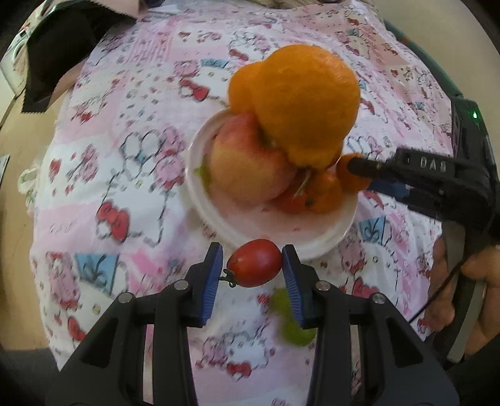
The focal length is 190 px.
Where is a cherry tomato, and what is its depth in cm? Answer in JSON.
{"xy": [256, 262], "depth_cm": 11.0}
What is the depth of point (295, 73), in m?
0.096
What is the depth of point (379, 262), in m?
0.209
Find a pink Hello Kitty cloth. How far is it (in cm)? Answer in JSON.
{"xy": [118, 224], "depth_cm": 14.6}
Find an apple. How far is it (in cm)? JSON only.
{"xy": [254, 172], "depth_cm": 14.4}
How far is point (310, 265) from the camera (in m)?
0.193
